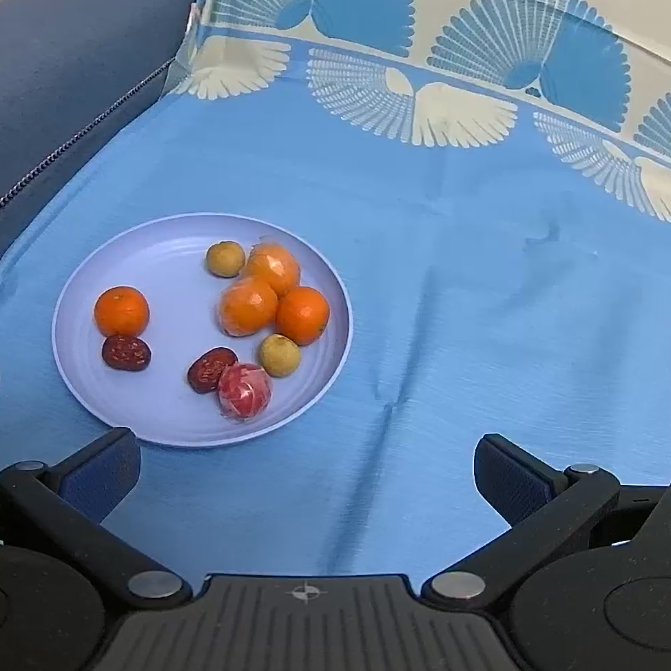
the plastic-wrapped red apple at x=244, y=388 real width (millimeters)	32
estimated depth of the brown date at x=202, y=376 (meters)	0.304
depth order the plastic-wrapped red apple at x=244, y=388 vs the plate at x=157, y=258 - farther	plate
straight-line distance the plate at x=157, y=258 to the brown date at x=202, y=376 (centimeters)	12.0
